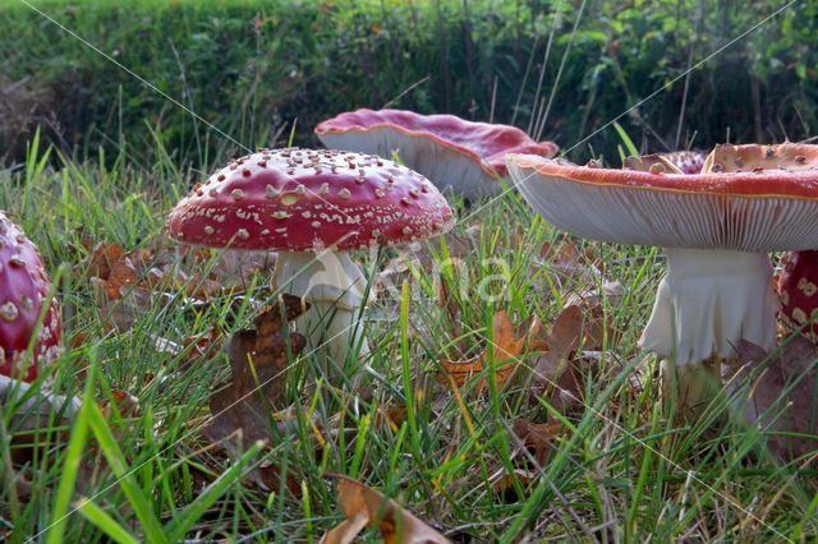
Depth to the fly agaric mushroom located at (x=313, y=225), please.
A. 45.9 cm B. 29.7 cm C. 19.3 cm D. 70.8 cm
A.
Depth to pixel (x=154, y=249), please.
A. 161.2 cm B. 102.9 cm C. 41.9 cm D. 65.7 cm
D.
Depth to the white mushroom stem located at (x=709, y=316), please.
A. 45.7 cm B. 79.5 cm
A.
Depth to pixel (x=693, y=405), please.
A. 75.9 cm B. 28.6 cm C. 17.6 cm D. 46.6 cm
D.
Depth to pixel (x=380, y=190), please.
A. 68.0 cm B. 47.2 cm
B.
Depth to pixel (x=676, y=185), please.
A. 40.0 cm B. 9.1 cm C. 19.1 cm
A.
